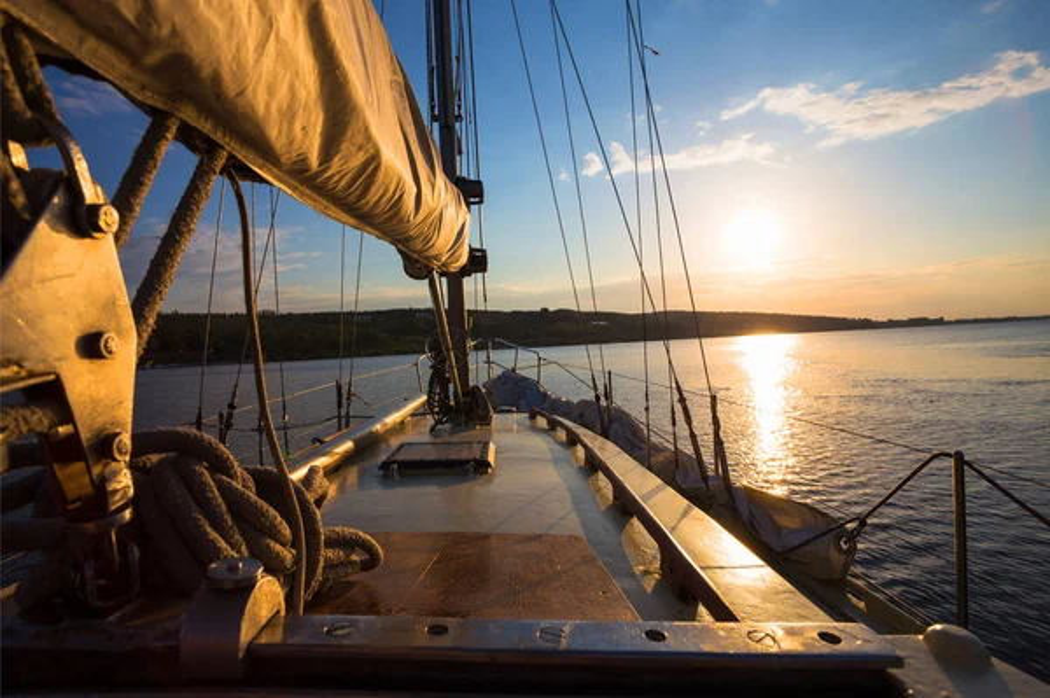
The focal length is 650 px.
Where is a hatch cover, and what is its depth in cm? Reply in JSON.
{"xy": [440, 457], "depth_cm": 314.9}
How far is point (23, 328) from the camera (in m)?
0.741
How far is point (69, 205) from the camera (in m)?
0.785
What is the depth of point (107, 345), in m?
0.832
